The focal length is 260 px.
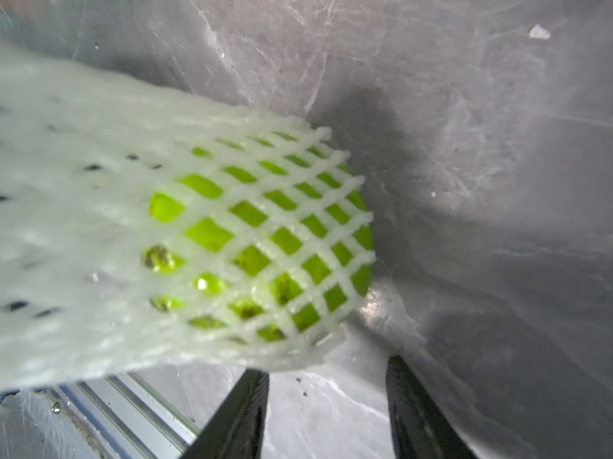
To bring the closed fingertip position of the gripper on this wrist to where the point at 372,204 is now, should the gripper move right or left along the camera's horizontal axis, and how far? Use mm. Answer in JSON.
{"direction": "right", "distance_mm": 24}

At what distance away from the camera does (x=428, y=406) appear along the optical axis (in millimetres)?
70

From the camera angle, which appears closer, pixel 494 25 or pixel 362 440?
pixel 494 25

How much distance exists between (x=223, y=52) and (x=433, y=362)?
18.4cm

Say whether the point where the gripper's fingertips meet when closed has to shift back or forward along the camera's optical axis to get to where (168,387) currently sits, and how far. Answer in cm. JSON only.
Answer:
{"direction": "forward", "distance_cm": 9.5}

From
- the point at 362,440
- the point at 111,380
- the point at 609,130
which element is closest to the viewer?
the point at 609,130

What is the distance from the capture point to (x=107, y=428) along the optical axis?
22.8 cm

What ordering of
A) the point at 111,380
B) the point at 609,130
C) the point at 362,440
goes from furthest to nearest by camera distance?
the point at 111,380, the point at 362,440, the point at 609,130

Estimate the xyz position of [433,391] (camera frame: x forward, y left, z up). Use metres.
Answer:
(0.107, -0.054, -0.064)

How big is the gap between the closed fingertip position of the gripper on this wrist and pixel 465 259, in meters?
0.068

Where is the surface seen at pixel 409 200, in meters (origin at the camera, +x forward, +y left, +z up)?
(0.107, -0.044, 0.012)

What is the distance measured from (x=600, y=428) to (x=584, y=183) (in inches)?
3.05

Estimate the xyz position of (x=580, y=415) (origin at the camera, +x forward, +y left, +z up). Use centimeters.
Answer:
(8.5, -9.5, -6.0)

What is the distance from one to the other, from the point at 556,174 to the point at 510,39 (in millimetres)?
48

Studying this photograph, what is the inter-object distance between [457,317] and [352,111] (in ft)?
0.307

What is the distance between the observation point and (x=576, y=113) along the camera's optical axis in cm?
8.0

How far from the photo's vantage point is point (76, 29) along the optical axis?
0.223m

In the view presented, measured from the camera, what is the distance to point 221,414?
68 mm

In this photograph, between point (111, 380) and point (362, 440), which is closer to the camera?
point (362, 440)

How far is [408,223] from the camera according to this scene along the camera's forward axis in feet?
0.353

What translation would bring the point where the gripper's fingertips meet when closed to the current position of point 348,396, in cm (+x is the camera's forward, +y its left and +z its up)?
(3.0, -1.5, -2.7)

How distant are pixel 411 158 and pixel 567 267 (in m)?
0.064

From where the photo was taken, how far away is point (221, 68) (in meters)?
0.151

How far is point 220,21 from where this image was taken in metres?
0.149

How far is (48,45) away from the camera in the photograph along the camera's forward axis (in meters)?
0.248

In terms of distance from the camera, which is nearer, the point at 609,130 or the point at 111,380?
the point at 609,130

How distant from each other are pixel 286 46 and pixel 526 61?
10.3cm
